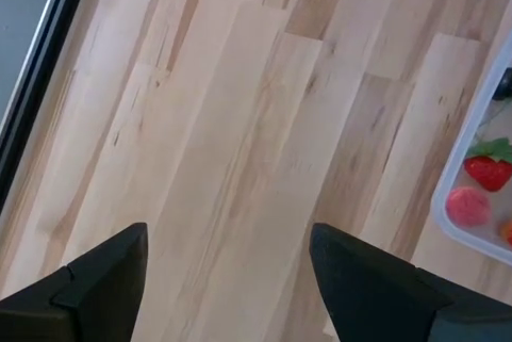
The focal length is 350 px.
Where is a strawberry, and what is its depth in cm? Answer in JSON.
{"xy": [492, 162], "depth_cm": 25.1}
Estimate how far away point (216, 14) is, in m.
0.35
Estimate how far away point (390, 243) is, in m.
0.29
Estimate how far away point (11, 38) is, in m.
1.48
